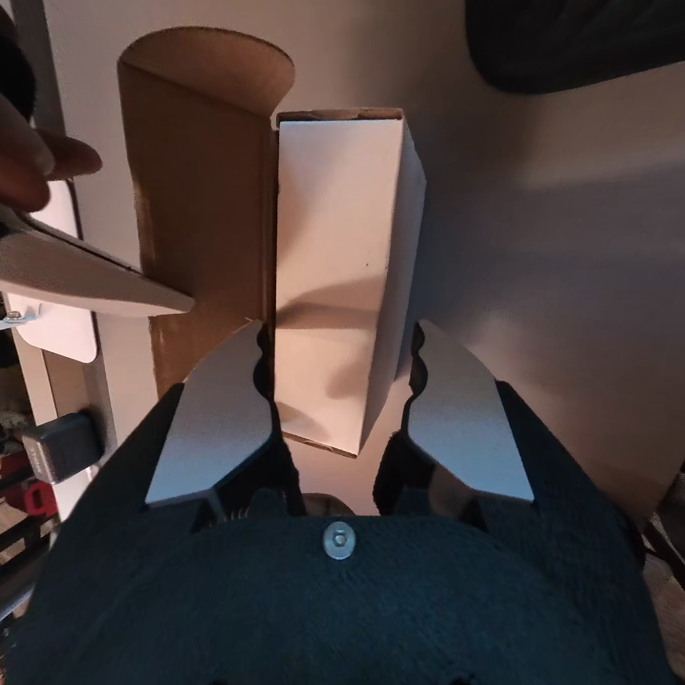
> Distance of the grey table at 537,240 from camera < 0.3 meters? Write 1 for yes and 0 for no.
1
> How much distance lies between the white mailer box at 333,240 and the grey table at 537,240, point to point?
~0.145 meters
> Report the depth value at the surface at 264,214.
~0.126 meters
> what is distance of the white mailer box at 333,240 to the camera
~0.125 meters
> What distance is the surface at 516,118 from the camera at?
~0.173 meters
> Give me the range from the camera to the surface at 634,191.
~0.164 meters
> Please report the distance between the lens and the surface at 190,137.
~0.101 meters
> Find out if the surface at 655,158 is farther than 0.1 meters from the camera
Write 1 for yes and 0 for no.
1
